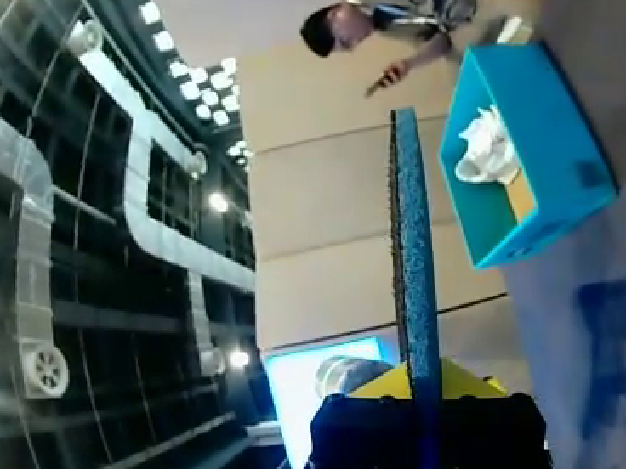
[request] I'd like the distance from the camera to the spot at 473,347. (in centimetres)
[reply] Roughly 181 cm from the viewpoint.
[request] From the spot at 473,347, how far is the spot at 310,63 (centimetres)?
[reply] 231 cm
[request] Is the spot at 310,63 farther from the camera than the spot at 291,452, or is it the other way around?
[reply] Looks like the spot at 310,63.
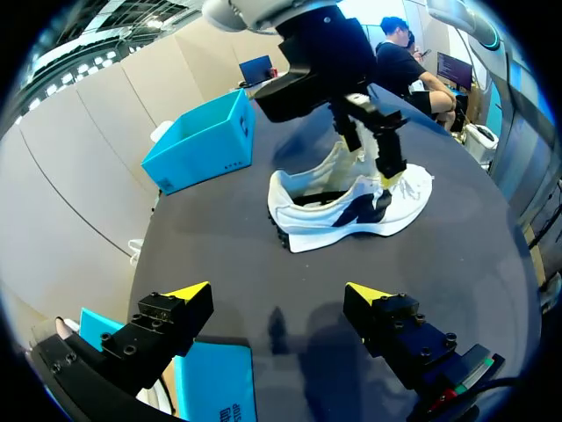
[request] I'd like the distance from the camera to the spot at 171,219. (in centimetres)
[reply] Roughly 44 cm from the viewpoint.
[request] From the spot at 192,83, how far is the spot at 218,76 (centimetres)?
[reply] 41 cm
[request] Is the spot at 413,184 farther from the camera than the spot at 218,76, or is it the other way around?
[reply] Looks like the spot at 218,76.
